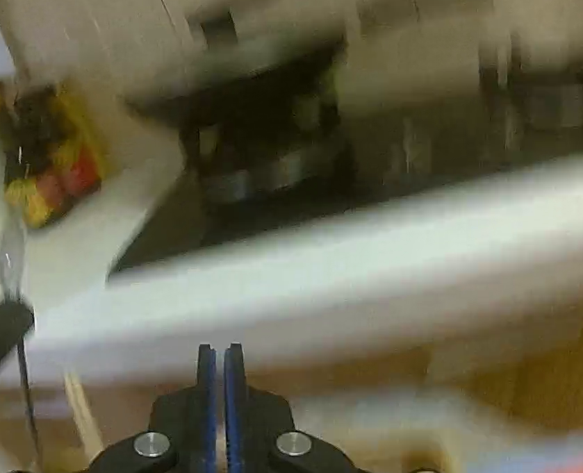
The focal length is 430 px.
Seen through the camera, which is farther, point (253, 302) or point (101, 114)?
point (101, 114)

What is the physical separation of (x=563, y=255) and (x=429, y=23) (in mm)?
619

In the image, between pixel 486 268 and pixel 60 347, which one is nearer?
pixel 486 268

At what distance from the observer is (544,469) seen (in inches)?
8.55

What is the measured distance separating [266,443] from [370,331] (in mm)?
222

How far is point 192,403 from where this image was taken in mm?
94

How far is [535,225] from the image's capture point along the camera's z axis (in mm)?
272

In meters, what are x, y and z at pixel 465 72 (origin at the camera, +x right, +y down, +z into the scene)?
(0.346, -0.314, 0.736)

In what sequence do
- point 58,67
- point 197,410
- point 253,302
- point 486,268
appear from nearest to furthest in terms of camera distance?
point 197,410
point 486,268
point 253,302
point 58,67

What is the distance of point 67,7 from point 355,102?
2.021ft

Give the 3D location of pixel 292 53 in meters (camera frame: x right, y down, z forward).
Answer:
(0.007, -0.191, 0.419)

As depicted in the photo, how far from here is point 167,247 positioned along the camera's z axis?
1.364ft

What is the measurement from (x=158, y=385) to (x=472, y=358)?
27.8 centimetres

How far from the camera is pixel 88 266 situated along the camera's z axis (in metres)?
0.452

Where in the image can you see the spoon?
[12,258]

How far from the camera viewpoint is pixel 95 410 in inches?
15.31

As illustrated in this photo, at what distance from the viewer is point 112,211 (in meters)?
0.617

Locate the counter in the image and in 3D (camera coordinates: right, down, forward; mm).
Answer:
(292, 286), at (1, 35, 300)

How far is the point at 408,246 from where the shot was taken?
0.300 metres
